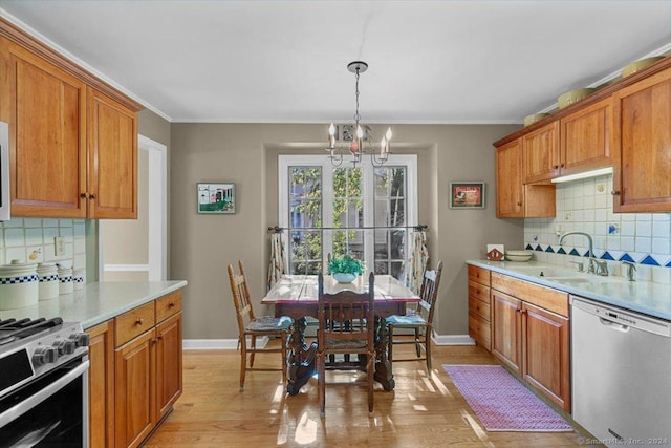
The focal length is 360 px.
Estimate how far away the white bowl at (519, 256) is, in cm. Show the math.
Edges: (505, 256), (533, 256)
True span ≈ 29.6 cm
Span in pixels = 533 − 505 = 28 px
Distance = focal length × true span ÷ span in pixels = 360 × 29.6 ÷ 28 = 380.6 cm
